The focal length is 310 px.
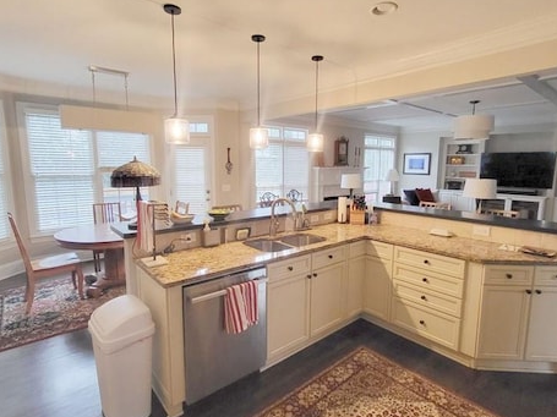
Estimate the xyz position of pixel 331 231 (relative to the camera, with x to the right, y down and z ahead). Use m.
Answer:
(0.56, 0.25, 3.32)

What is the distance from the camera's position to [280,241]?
2966 millimetres

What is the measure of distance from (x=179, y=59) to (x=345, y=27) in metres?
1.88

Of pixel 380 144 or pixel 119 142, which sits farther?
pixel 380 144

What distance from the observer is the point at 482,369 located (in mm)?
2465

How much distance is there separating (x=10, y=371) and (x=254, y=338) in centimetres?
194

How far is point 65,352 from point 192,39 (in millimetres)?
2996

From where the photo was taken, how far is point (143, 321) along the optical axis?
1938 mm

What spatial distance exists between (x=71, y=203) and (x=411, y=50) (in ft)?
17.0

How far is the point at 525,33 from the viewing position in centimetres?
242

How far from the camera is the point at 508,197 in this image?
708cm

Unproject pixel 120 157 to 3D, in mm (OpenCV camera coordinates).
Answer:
(-2644, -858, 5394)

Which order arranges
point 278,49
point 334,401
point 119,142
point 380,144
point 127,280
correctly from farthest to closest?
point 380,144
point 119,142
point 278,49
point 127,280
point 334,401

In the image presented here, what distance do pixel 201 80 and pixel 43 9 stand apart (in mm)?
2086

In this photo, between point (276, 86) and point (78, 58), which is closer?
point (78, 58)

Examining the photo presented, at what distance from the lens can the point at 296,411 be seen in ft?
6.75

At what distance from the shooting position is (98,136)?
5.18m

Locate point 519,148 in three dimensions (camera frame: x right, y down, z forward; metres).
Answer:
(5.84, -1.44, 7.42)

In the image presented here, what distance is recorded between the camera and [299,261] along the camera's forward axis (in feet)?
8.43

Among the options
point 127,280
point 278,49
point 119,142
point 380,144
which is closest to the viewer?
point 127,280

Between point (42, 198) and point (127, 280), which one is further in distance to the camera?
point (42, 198)

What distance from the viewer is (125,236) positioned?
94.4 inches

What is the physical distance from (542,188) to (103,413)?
8531mm
